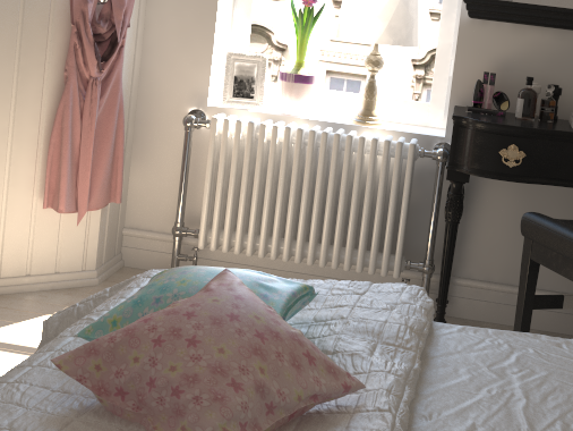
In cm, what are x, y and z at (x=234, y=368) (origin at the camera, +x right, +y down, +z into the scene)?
(-8, 23, 159)

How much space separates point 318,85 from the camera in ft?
13.6

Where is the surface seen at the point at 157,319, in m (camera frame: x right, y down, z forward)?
(-0.21, 0.17, 1.69)

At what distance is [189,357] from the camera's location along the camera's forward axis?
1.60 meters

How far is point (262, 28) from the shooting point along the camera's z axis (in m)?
4.13

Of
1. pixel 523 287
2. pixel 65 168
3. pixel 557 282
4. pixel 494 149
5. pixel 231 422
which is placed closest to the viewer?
pixel 231 422

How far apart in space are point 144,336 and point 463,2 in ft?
8.03

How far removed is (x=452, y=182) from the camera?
3531 millimetres

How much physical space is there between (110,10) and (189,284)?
1956 millimetres

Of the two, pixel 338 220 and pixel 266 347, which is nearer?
pixel 266 347

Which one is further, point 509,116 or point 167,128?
point 167,128

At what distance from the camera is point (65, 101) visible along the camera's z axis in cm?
358

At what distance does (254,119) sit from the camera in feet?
12.6

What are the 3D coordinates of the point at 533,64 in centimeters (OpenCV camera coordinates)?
(94, -57, 371)

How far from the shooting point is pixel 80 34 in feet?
11.7

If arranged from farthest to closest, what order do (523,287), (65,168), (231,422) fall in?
(65,168)
(523,287)
(231,422)

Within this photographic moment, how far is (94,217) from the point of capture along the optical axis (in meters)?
3.84

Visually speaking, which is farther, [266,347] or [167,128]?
[167,128]

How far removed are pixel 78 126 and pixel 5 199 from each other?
1.17 feet

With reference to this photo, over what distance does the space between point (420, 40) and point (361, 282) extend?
6.23ft

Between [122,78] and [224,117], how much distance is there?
0.42 metres

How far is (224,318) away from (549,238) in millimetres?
1590

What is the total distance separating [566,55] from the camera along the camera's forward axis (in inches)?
145
